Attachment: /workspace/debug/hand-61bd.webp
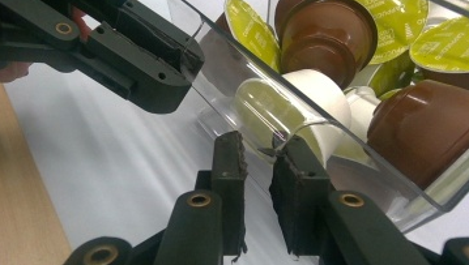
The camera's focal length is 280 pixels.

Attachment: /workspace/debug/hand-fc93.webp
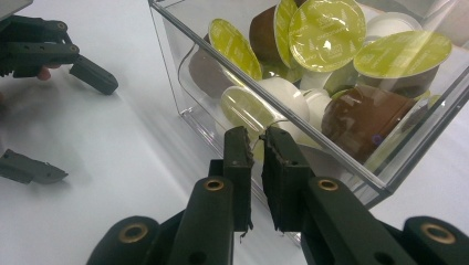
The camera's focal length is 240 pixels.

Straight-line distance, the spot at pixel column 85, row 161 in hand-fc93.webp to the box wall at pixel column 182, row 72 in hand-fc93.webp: 116 mm.
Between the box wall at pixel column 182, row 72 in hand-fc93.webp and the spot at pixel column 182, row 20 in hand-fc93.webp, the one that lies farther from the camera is the box wall at pixel column 182, row 72 in hand-fc93.webp.
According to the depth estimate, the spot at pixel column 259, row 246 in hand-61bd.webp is 162 mm from the camera.
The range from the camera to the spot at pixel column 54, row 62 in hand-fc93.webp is 215 mm.
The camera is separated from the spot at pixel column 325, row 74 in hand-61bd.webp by 121 mm.
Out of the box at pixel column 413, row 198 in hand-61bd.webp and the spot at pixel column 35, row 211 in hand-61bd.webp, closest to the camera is the box at pixel column 413, row 198 in hand-61bd.webp.
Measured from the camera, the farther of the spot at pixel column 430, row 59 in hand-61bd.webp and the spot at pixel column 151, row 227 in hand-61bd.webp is the spot at pixel column 151, row 227 in hand-61bd.webp.
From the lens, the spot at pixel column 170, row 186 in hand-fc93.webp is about 193 mm away.
